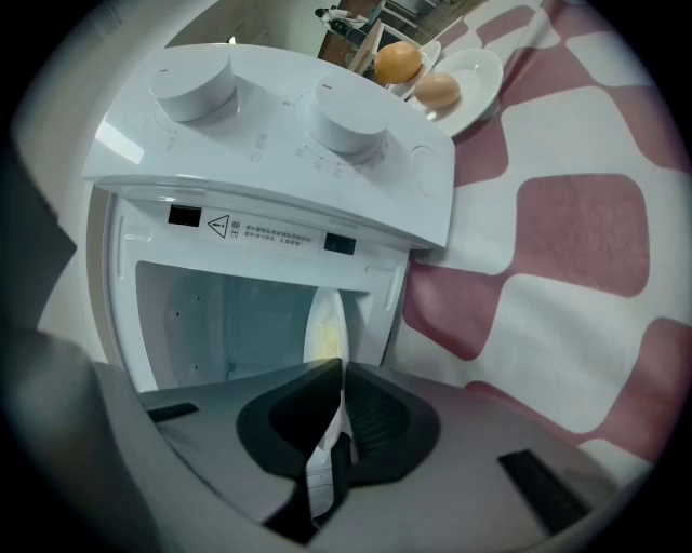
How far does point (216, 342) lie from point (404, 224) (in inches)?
14.99

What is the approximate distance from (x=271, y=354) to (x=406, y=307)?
0.361 metres

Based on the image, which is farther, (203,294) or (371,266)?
(203,294)

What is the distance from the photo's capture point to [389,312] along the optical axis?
14.0 cm

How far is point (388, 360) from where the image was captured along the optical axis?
6.40 inches

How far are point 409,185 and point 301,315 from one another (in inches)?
13.97

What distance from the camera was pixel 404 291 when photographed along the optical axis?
0.516 feet

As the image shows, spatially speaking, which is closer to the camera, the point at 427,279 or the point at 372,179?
the point at 372,179

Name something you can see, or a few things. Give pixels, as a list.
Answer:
- small dish (481,66)

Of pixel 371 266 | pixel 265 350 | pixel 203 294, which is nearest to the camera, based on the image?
pixel 371 266

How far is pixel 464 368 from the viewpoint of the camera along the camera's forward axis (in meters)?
0.093

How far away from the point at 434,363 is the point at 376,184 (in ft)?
0.454

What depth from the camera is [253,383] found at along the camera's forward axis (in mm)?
62

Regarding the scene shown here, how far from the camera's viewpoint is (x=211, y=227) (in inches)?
3.10

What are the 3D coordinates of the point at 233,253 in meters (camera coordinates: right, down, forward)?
(-0.068, -0.014, 0.087)

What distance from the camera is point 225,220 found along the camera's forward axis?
81 millimetres

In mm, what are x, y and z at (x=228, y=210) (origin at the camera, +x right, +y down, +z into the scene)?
(-69, -39, 81)

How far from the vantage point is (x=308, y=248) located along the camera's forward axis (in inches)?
4.11
